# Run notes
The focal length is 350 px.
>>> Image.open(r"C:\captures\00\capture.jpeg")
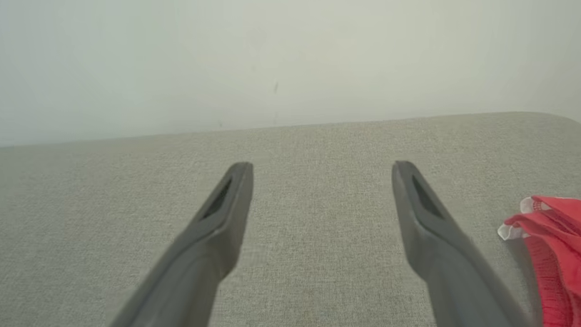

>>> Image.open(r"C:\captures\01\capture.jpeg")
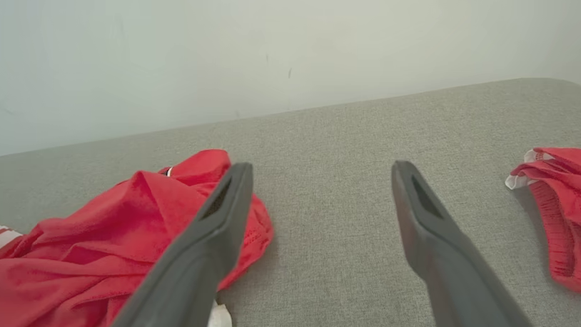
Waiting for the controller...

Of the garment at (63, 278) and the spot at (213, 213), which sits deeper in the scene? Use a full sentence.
Comparing the garment at (63, 278) with the spot at (213, 213), the object at greater depth is the garment at (63, 278).

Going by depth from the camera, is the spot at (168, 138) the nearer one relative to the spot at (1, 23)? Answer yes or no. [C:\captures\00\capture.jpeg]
yes

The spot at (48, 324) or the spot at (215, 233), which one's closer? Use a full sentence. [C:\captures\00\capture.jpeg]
Between the spot at (215, 233) and the spot at (48, 324), the one more in the foreground is the spot at (215, 233).

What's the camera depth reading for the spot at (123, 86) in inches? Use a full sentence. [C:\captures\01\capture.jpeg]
Seen from the camera, the spot at (123, 86) lies at a depth of 26.6 inches.

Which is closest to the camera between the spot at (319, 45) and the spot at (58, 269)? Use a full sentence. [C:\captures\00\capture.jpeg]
In the comparison between the spot at (319, 45) and the spot at (58, 269), the closer to the camera is the spot at (58, 269).

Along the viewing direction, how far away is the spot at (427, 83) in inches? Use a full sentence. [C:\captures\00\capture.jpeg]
The distance from the camera to the spot at (427, 83) is 22.4 inches.

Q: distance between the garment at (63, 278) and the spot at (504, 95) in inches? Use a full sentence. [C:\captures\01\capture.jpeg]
The spot at (504, 95) lies at a distance from the garment at (63, 278) of about 19.5 inches.

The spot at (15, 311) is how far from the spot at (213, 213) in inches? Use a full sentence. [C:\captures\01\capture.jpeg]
The spot at (213, 213) and the spot at (15, 311) are 9.1 inches apart.

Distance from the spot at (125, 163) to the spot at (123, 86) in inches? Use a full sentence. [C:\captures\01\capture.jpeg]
Measured in 3D, the distance from the spot at (123, 86) to the spot at (125, 163) is 10.8 inches.

